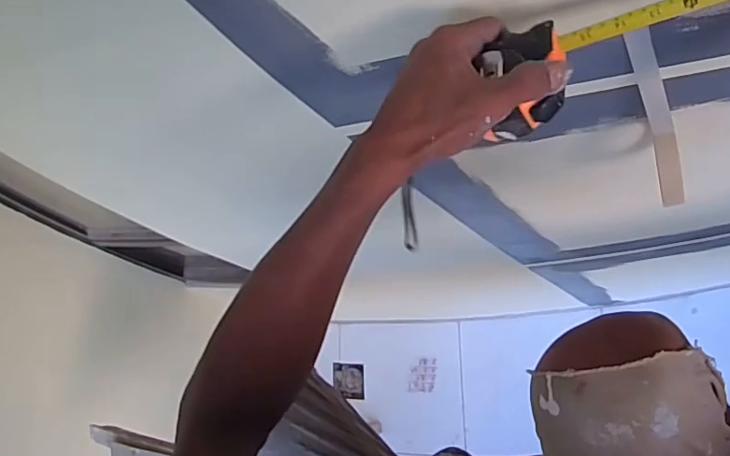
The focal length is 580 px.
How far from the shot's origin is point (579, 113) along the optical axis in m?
0.54

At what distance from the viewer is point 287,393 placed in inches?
15.73

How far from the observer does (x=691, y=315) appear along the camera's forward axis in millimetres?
1529

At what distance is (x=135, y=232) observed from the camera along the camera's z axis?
138.9 cm

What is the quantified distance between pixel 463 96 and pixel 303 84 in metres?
0.24

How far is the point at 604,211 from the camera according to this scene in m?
0.89

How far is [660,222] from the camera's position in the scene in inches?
37.24

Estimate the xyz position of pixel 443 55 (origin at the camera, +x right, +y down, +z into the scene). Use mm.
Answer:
(48, -108, 347)

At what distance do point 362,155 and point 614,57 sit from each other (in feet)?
0.79

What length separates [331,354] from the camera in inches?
86.40

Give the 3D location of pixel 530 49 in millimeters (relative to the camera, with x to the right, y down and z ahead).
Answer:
(105, -114, 343)

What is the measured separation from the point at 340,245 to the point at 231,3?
0.696 feet

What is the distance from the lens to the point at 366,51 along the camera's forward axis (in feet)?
1.55

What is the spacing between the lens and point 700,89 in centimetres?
46.4

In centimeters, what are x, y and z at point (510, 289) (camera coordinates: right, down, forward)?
(48.2, 21.6, 191.7)
